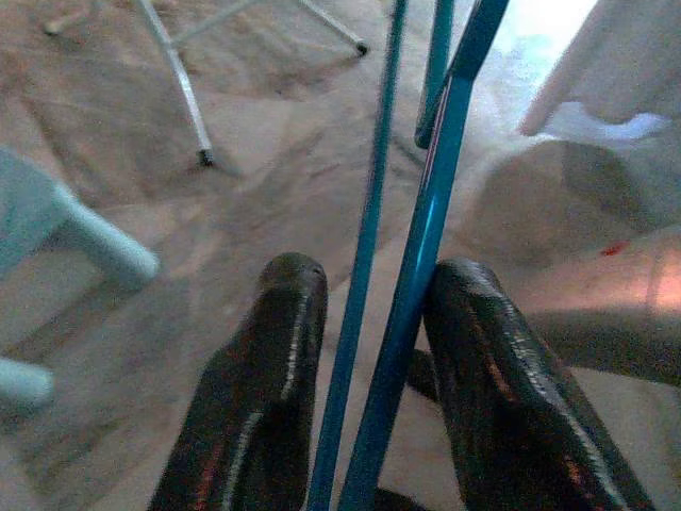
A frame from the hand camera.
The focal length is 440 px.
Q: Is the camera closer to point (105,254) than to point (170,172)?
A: yes
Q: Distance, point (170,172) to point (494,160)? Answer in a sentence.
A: The 3D distance between point (170,172) and point (494,160) comes to 702 mm.
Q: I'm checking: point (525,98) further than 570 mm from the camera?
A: yes
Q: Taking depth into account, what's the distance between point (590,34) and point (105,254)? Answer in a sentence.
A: Point (590,34) and point (105,254) are 1015 mm apart.
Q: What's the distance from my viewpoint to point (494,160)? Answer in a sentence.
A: The z-distance from the camera to point (494,160) is 963 mm.
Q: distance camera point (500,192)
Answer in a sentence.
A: From the lens, point (500,192) is about 927 mm away.
